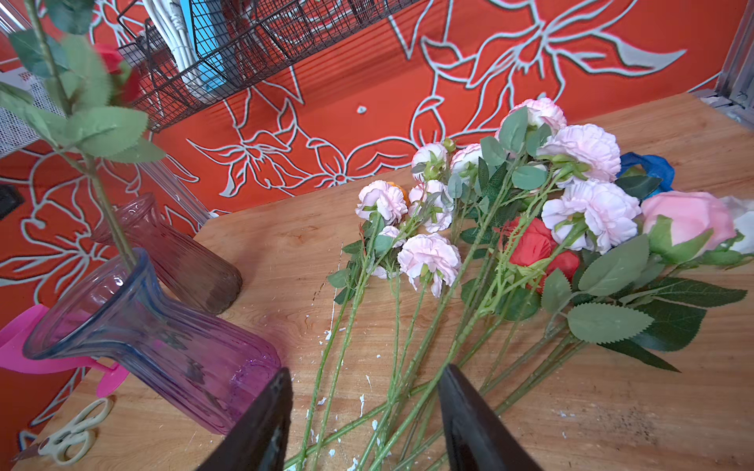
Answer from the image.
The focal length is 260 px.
Operator: Would pushing the blue bloom located at (656, 165) to the left, as seen from the camera, move it toward the pink bloom located at (430, 251)? Format: JSON
Robot: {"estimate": "yes"}
Operator: When the blue bloom located at (656, 165) is spotted after the pink bloom located at (430, 251) during a straight side-to-side glance across the photo, toward which side, left or right, is the glance moving? Format: JSON
Robot: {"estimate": "right"}
Operator: Sorting by position in the frame with the lowest in the image listed first, which of the pink bloom located at (430, 251) or the blue bloom located at (656, 165) comes first? Format: JSON
Robot: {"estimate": "the pink bloom"}
